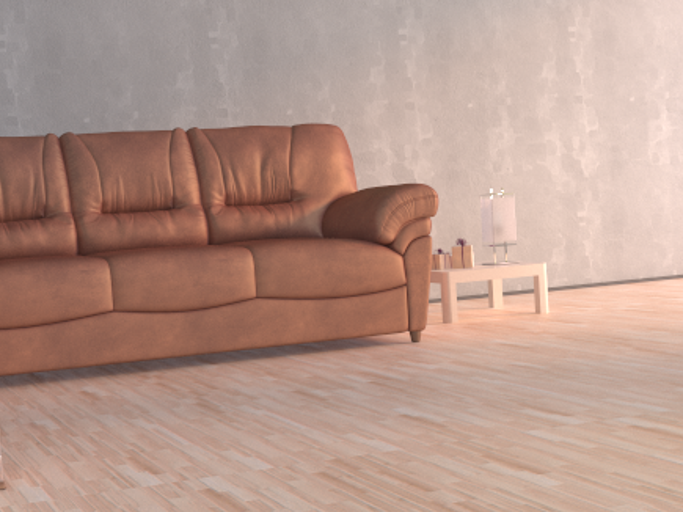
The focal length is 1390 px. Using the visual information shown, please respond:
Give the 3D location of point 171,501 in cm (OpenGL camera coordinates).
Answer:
(-36, -53, -300)

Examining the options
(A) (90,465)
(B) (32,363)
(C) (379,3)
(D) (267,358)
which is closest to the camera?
(A) (90,465)

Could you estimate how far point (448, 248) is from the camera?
7.68 meters

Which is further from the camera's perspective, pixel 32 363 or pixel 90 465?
pixel 32 363

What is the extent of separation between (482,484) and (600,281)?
17.2 ft

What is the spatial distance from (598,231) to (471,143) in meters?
0.96

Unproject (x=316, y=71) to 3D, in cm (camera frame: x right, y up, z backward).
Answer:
(-13, 97, -739)

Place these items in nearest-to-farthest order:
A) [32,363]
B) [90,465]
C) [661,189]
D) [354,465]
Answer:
[354,465] → [90,465] → [32,363] → [661,189]

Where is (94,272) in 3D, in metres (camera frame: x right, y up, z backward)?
(-0.92, -0.06, -5.25)

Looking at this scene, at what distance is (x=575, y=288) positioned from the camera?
797 centimetres

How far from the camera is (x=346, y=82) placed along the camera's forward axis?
7.46 m

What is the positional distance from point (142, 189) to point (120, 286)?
2.75 ft

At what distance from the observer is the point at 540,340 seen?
5527 mm

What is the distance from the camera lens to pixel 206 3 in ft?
23.5

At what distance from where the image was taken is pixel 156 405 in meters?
4.44

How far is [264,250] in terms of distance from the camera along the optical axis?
5.50m

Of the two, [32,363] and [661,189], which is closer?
[32,363]

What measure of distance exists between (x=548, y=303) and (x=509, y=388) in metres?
2.88

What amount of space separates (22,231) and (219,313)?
36.9 inches

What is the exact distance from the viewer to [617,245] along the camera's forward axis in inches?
318

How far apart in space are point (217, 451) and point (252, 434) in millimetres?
236

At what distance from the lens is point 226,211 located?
20.0ft

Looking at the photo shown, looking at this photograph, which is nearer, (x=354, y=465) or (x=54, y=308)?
(x=354, y=465)
